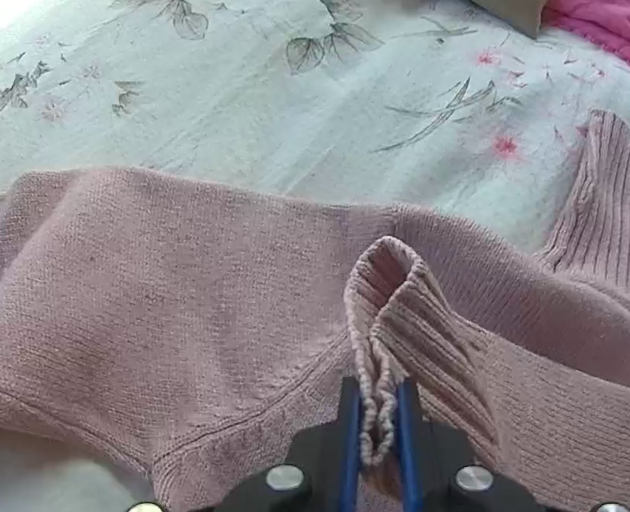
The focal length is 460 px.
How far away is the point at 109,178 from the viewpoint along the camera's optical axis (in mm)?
221

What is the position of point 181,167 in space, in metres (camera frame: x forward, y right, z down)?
(0.249, -0.077, -0.050)

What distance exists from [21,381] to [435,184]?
23.9cm

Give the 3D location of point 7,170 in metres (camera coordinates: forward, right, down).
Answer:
(0.213, -0.178, -0.051)

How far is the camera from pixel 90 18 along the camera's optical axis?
26.4cm

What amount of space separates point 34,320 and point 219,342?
89mm

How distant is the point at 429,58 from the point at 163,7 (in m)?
0.20

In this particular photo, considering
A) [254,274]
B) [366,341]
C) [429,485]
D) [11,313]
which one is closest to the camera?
[429,485]

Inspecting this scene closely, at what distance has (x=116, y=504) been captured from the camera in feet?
0.56

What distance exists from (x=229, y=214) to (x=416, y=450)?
177mm

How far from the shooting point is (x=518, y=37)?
0.32 metres

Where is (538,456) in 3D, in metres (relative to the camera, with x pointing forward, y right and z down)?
(0.171, 0.098, 0.090)

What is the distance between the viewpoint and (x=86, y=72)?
0.820 ft

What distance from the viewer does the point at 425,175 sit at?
0.869 ft

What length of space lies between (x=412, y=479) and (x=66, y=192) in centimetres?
20.9

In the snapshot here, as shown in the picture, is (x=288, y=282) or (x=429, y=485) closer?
(x=429, y=485)

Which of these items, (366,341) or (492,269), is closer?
(366,341)

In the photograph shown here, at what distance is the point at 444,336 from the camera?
14.2cm

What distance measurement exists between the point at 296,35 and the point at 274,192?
0.419 ft

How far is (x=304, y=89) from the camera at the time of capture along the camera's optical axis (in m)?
0.28

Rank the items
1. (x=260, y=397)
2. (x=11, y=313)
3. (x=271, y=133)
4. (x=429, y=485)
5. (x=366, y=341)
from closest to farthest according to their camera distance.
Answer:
(x=429, y=485) → (x=366, y=341) → (x=11, y=313) → (x=260, y=397) → (x=271, y=133)

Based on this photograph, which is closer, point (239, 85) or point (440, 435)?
point (440, 435)

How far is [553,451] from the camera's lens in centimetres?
17.3
